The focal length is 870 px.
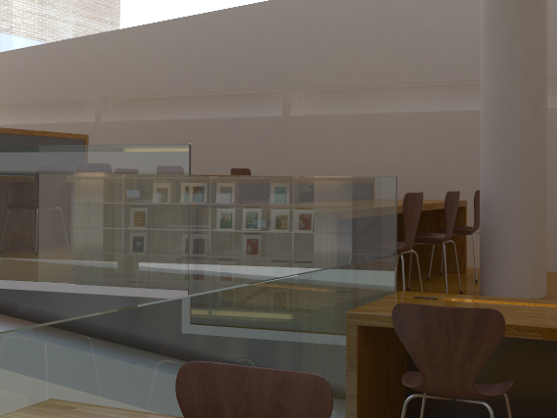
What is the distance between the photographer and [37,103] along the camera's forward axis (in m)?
9.83

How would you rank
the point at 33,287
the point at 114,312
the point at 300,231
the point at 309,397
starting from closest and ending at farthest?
the point at 309,397 < the point at 114,312 < the point at 300,231 < the point at 33,287

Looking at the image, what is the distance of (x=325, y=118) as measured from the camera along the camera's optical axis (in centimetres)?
819

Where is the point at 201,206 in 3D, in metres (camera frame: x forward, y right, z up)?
(4.50, -0.40, 0.02)

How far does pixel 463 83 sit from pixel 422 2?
2.69 feet

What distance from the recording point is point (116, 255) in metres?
4.67

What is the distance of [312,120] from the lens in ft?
27.1

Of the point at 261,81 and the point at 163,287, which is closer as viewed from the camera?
the point at 163,287

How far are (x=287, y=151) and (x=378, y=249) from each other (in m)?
4.25

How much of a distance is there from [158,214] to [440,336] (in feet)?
6.58

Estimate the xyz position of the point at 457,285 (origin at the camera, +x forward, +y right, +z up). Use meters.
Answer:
(6.39, 1.30, -0.55)

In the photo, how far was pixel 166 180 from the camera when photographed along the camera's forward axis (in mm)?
4562

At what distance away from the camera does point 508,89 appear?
5659 millimetres

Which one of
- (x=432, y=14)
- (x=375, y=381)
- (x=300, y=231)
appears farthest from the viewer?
(x=432, y=14)

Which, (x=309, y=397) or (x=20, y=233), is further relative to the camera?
(x=20, y=233)

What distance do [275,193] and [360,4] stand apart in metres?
4.17

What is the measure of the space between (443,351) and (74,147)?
100 inches

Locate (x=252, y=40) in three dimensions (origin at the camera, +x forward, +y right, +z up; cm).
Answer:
(848, -26, 166)

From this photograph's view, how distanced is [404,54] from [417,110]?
0.54 metres

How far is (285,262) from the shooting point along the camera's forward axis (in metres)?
4.35

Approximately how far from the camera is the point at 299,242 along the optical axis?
4324 mm

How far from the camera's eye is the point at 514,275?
5.68 meters
